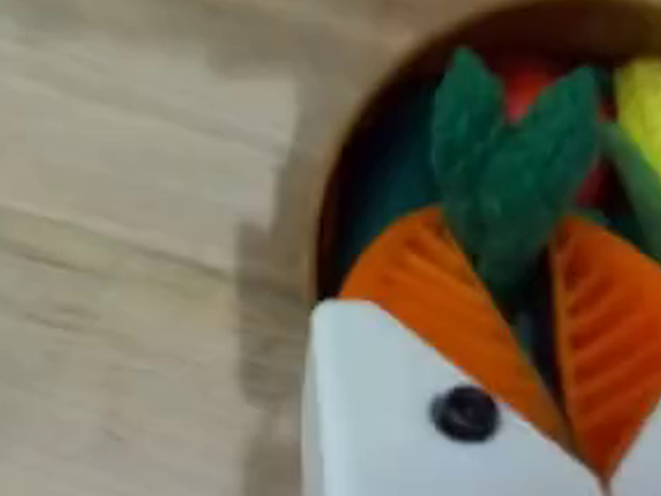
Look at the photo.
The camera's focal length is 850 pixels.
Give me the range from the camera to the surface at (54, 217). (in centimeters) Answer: 29.8 cm from the camera.
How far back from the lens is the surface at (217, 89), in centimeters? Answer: The camera is 30.2 cm from the surface at (217, 89).
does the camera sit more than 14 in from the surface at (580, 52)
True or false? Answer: False
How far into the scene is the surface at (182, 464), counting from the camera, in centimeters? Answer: Its depth is about 30.7 cm.
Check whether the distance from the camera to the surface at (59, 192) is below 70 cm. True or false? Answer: True
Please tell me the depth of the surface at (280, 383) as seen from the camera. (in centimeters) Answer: Around 30.8 cm.
